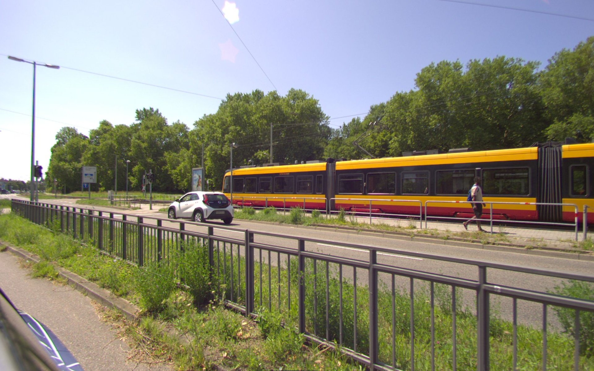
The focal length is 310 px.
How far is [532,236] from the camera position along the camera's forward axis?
9.28m

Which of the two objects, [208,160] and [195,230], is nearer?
[195,230]

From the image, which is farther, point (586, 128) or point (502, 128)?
point (502, 128)

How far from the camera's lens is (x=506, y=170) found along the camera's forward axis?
15682mm

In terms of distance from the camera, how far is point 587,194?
44.9 feet

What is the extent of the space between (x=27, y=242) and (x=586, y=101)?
5891 centimetres

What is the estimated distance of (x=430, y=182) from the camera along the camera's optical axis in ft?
52.2

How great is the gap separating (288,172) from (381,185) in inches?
265

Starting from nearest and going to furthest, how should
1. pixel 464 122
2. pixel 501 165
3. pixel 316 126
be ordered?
1. pixel 501 165
2. pixel 464 122
3. pixel 316 126

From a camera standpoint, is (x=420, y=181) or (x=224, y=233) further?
(x=420, y=181)

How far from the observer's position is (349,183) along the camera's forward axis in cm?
2179

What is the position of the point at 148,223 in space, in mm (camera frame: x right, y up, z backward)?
(-7168, -1872, -15351)

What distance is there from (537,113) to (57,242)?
63109 millimetres

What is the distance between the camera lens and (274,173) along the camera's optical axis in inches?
939

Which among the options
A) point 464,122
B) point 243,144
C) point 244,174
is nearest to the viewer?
point 244,174

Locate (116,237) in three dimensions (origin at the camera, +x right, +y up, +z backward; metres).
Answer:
(-5.13, -1.50, -9.00)

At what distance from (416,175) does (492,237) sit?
9940mm

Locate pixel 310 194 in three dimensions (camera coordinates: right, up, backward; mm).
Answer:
(1262, -629, -21190)

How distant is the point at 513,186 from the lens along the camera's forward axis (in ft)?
44.4

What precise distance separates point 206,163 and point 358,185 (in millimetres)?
55523

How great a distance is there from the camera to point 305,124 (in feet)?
223

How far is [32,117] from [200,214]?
12.7m

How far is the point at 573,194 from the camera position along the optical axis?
12132mm
